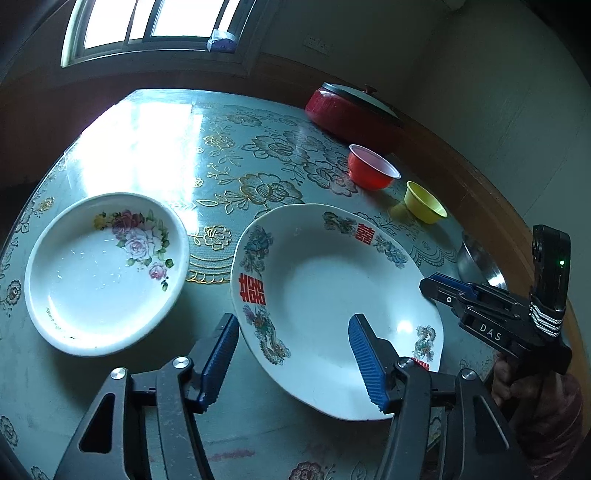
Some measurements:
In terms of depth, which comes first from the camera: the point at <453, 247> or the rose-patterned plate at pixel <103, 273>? the rose-patterned plate at pixel <103, 273>
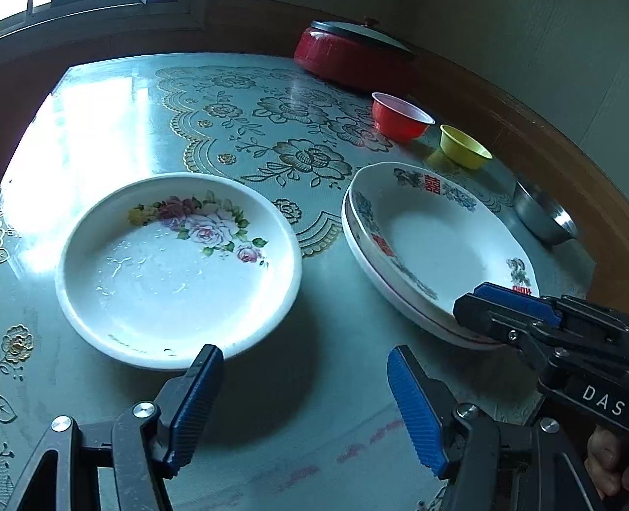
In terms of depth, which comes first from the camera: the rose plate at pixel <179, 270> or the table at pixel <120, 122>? the rose plate
